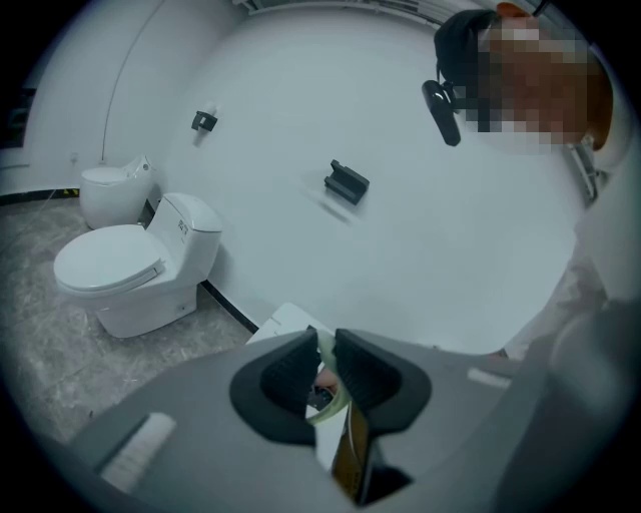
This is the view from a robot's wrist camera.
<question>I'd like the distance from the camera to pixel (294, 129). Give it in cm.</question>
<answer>62.3</answer>
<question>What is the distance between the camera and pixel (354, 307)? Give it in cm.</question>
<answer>71.9</answer>
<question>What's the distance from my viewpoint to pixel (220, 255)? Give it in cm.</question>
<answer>86.4</answer>
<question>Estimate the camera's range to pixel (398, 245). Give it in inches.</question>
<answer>24.5</answer>
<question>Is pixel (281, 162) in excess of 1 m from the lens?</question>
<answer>no</answer>
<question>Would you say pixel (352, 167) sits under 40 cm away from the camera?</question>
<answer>no</answer>
